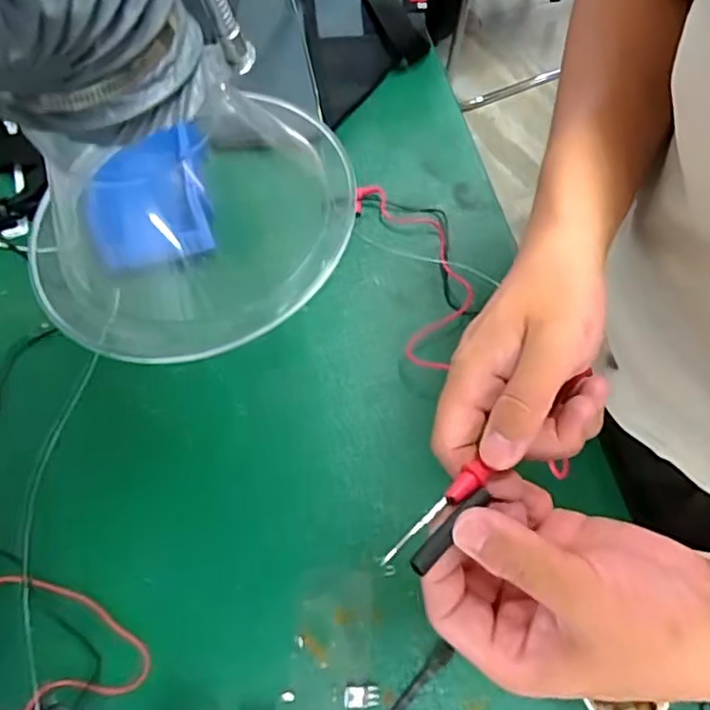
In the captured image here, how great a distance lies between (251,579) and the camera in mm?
675

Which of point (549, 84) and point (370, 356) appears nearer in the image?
point (370, 356)

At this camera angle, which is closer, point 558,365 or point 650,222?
point 558,365

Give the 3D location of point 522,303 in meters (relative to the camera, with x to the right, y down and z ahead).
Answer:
(0.079, -0.025, 0.288)

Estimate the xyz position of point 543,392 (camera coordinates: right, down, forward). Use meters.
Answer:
(0.087, 0.016, 0.284)

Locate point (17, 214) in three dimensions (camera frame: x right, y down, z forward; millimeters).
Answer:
(-384, -171, 791)

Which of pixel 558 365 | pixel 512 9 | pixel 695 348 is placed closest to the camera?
pixel 558 365

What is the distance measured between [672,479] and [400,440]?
274mm

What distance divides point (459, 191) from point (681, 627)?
584 mm

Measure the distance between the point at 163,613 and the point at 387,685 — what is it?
0.714 feet

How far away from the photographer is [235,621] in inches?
26.14

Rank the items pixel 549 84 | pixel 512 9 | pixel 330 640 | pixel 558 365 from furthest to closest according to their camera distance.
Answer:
pixel 512 9 > pixel 549 84 > pixel 330 640 > pixel 558 365

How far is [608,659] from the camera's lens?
262mm

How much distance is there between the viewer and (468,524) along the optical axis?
276 mm

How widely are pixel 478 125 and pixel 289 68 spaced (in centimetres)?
99.2

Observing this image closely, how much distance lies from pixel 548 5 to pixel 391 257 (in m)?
1.375

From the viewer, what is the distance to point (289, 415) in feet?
2.308

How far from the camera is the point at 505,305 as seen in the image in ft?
0.956

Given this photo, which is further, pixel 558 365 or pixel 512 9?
pixel 512 9

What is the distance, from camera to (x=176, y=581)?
26.64 inches

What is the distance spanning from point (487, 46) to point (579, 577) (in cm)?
165.8

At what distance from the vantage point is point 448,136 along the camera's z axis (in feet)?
2.493

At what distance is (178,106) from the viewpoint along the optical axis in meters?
0.314
